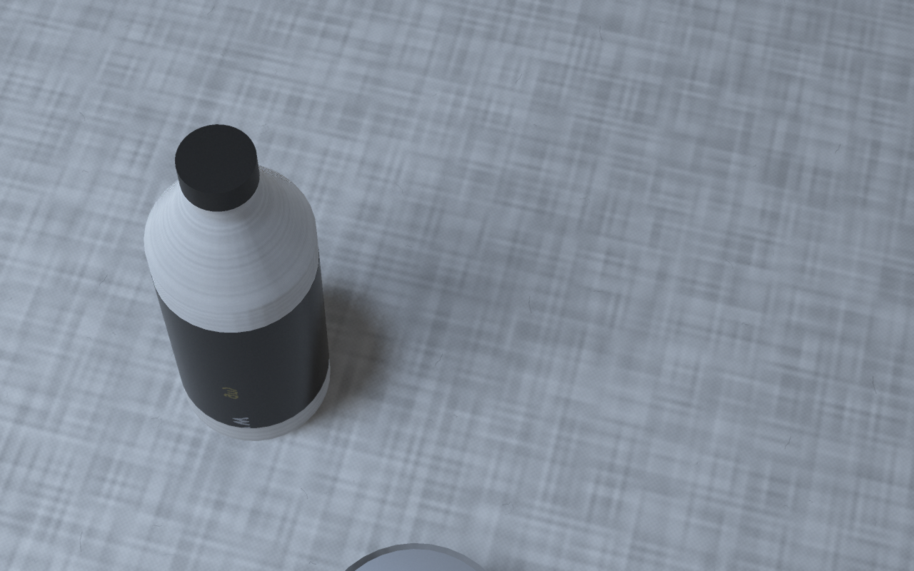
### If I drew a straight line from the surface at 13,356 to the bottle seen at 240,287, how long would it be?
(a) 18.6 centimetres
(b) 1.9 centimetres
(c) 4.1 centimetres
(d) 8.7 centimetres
a

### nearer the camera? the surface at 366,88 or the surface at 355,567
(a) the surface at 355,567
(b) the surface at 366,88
a

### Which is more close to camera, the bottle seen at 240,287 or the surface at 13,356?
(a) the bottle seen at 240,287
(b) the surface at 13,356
a

